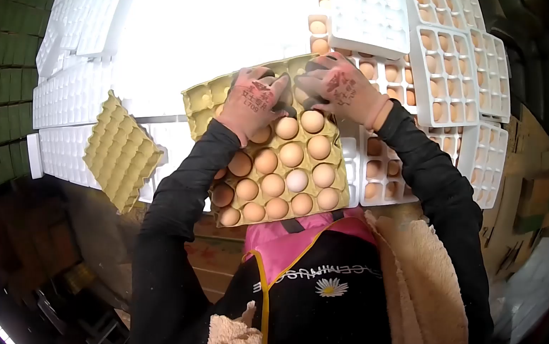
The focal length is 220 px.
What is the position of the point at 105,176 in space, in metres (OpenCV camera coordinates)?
(-0.559, 0.028, 0.567)

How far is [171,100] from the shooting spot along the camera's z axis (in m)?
0.510

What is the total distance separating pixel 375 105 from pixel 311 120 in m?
0.123

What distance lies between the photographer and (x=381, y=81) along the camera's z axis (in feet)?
1.468

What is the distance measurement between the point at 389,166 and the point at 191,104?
48.5cm

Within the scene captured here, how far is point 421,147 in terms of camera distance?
25.8 cm

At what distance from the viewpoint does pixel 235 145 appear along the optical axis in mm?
304

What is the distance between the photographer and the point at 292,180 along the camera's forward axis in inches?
15.88

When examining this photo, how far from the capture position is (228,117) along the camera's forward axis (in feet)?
0.967

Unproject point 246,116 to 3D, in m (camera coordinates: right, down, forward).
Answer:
(-0.039, -0.076, 0.290)

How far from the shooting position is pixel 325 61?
0.293 meters

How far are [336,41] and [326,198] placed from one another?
34.0cm

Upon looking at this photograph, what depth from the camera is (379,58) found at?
437mm

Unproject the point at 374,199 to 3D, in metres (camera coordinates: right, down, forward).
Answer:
(0.271, 0.077, 0.547)

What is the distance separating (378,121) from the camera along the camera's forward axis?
27.3cm

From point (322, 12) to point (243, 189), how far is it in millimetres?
455
